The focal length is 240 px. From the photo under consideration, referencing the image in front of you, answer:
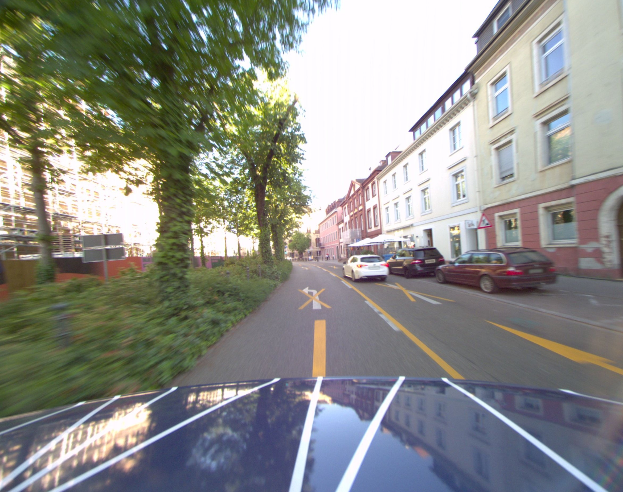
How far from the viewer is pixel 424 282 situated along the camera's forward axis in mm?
11983

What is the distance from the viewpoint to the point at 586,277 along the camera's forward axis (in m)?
8.34

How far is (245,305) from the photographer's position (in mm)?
6574

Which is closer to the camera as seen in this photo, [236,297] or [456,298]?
[236,297]

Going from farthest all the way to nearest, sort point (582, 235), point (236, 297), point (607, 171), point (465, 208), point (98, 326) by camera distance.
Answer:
point (465, 208) → point (582, 235) → point (607, 171) → point (236, 297) → point (98, 326)

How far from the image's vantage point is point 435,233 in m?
18.2

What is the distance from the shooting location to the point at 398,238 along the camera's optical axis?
20.4m

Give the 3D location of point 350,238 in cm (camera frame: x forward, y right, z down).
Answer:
(3613, 595, -106)

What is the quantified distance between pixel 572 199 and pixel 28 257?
29.5 m

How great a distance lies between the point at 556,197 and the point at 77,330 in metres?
14.6

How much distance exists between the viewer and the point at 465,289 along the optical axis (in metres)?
9.33

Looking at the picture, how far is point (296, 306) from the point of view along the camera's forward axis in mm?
7862

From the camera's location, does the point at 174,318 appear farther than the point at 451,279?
No

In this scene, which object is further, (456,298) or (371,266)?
(371,266)

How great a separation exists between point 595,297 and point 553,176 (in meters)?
5.61

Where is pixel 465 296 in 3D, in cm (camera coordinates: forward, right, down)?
(829, 547, 179)

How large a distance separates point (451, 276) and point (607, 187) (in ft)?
17.9

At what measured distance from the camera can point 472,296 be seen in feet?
26.6

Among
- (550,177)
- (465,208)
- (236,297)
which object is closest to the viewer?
(236,297)

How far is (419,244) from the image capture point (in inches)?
808

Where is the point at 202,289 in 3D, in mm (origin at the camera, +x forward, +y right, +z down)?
(6415, -2827, 1142)

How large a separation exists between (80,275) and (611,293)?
1833 centimetres

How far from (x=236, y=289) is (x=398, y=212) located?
71.7 feet
